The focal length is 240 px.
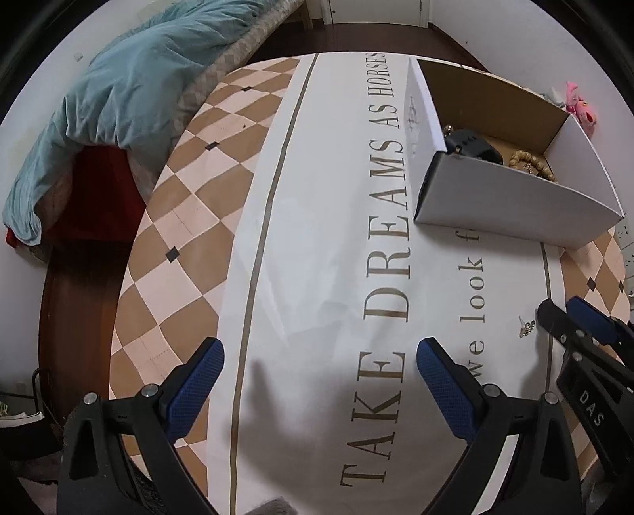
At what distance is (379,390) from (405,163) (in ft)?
0.551

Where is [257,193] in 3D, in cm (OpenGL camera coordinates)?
(-4.9, 6.1, -18.4)

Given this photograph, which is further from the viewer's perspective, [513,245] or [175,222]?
[175,222]

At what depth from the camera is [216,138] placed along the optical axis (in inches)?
8.63

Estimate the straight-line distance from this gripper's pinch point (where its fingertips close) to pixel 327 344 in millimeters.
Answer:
16

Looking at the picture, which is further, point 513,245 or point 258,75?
point 258,75

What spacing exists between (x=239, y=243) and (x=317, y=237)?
5.8 cm

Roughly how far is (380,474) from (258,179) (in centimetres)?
23.7

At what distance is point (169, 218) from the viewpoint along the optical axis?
0.193m

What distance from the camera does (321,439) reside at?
0.404 feet

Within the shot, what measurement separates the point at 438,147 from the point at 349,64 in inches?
10.53

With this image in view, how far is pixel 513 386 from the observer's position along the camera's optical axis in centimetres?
11.2

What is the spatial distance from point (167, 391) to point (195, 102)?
46.1 cm

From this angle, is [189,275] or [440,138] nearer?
[440,138]

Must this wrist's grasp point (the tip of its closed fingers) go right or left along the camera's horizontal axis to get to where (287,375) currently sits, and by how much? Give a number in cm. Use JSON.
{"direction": "left", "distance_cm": 1.9}

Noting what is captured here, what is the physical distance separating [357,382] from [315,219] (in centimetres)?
11.1

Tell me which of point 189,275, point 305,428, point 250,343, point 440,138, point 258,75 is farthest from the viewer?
point 258,75

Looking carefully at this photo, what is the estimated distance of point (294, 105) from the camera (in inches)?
8.61

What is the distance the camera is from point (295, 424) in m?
0.128

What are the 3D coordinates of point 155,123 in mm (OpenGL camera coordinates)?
(-219, 195, -226)

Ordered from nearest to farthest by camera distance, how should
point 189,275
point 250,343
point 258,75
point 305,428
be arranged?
point 305,428
point 250,343
point 189,275
point 258,75

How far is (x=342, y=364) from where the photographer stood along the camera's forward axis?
13.7cm

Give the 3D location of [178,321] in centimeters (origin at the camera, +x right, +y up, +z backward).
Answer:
(-10.6, -4.0, -16.0)

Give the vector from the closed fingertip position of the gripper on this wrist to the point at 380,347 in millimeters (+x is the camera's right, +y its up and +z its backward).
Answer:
(37, -12, -6)

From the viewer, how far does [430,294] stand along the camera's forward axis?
0.142 m

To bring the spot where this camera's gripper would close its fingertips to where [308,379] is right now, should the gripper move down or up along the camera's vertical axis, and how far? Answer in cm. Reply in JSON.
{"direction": "down", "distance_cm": 3.2}

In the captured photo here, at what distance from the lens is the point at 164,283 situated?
17.2 centimetres
